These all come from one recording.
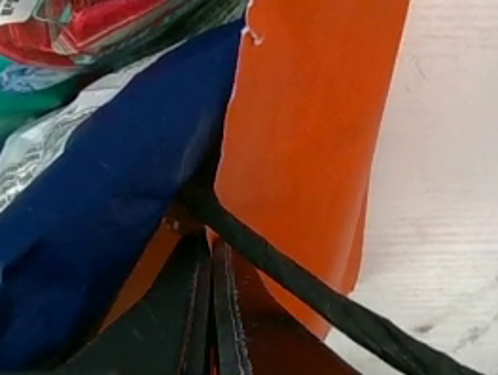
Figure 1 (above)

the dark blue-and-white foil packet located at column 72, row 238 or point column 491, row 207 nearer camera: the dark blue-and-white foil packet located at column 72, row 238
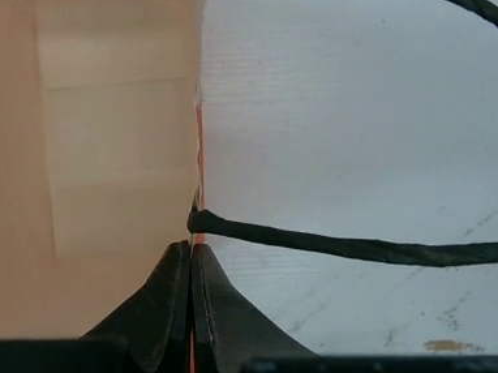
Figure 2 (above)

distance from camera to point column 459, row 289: 42.5 cm
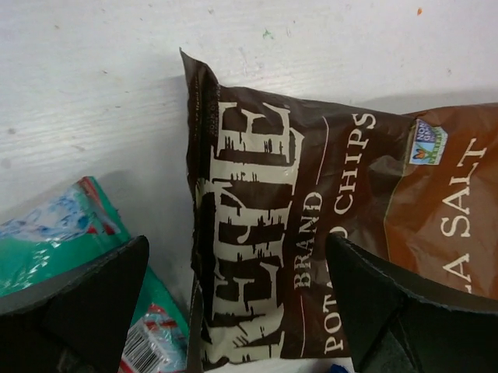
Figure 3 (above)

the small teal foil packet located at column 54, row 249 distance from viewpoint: 13.4 cm
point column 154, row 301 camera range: 16.6 cm
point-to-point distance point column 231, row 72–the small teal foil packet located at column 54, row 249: 12.4 cm
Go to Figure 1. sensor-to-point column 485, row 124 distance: 38.0 cm
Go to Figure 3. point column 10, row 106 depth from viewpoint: 14.3 cm
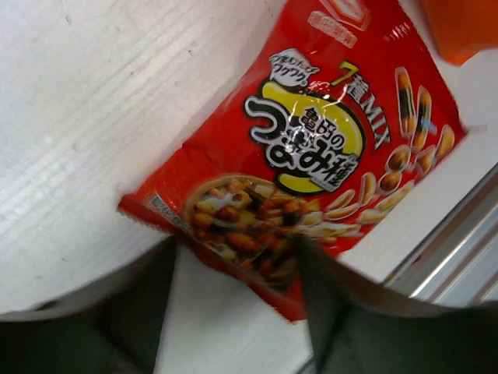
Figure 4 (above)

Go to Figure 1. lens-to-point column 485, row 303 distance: 39.0 cm
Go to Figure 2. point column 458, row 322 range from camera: 42.7 cm
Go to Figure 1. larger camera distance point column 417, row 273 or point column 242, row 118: point column 417, row 273
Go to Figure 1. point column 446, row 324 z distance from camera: 39.3 cm
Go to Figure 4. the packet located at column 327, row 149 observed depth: 12.8 cm
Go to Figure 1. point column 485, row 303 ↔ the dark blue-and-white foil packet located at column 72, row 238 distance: 32.4 cm
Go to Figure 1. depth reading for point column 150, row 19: 13.4 cm
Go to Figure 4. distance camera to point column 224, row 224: 12.9 cm
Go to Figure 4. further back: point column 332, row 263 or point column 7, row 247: point column 7, row 247
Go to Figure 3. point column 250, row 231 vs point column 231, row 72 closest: point column 250, row 231
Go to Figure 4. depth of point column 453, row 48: 15.6 cm
